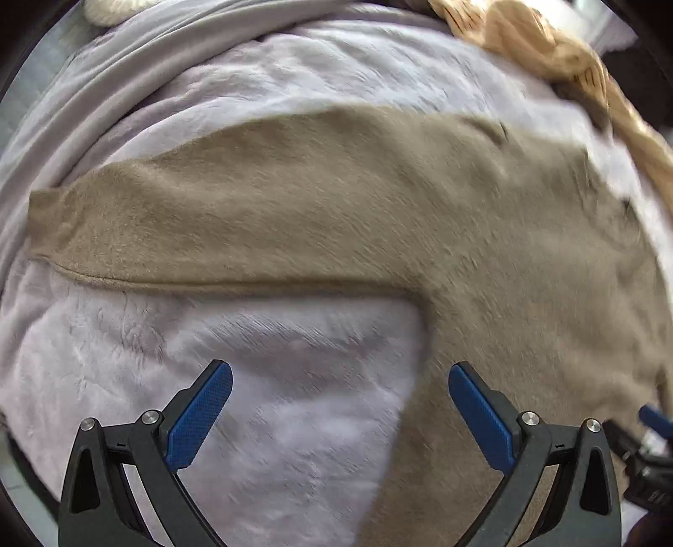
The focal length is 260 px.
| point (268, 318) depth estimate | 0.15 m |
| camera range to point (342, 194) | 0.16 m |
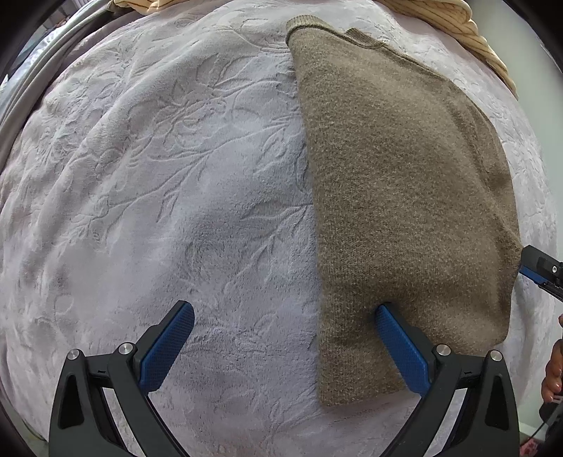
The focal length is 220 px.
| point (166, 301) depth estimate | 0.14 m |
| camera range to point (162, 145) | 0.15 m |
